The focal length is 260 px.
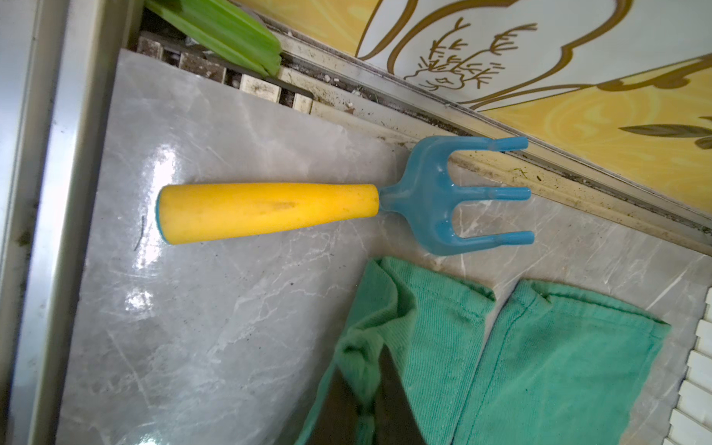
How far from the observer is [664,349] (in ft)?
0.923

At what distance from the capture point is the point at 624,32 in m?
0.104

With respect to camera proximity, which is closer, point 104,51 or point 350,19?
point 104,51

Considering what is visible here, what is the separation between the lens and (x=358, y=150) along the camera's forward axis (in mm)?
151

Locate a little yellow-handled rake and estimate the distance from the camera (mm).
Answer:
(344, 205), 133 mm

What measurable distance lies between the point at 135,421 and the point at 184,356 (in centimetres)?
4.0

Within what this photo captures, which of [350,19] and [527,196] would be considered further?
[527,196]

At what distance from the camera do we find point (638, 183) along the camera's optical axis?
29.2 centimetres

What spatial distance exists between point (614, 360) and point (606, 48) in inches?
11.18

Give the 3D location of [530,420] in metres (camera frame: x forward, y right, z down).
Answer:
(0.231, 0.155, 0.164)

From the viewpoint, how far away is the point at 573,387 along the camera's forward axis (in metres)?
0.242

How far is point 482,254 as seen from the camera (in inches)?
7.46

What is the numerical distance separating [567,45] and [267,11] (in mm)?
168

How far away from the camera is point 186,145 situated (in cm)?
12.7

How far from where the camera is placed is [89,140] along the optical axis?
0.118m

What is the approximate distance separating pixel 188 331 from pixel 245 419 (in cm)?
6.2

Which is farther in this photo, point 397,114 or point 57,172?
point 397,114

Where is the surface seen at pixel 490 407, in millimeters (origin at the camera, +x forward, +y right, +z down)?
(213, 110, 141)
